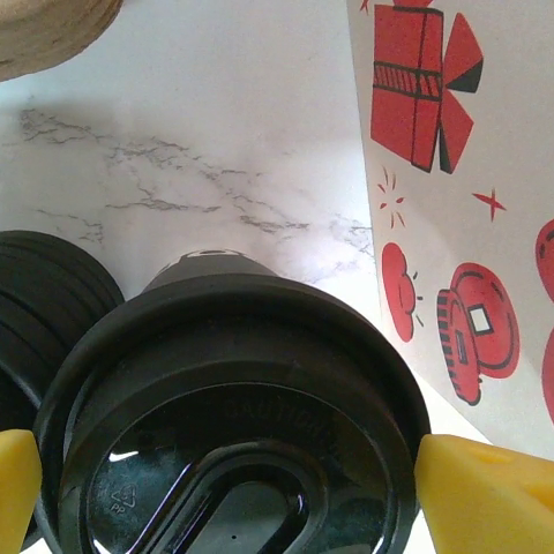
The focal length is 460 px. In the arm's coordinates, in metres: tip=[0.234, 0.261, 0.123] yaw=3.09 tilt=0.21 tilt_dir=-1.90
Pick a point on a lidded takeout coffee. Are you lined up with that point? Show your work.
Lidded takeout coffee: at (238, 369)
Where the gripper would land: (228, 456)
Gap right in the picture ≈ 0.001 m
Gap up in the picture ≈ 0.022 m
Picture right, in the arm's axes = (cos(yaw), sin(yaw)) = (cos(3.09), sin(3.09)) = (-0.999, 0.052)
Picture up, in the arm's axes = (-sin(yaw), cos(yaw)) = (-0.052, -0.999)
Move = gap right × picture right + gap up × picture up = 0.001 × (-0.999, 0.052) + 0.022 × (-0.052, -0.999) = (-0.002, -0.022) m
Target = tip + move = (0.234, 0.261) + (-0.002, -0.022) = (0.232, 0.239) m
Length of the move = √((-0.002)² + (-0.022)²) = 0.022 m
Lined up (within 0.02 m)? 0.022 ≥ 0.02, so no
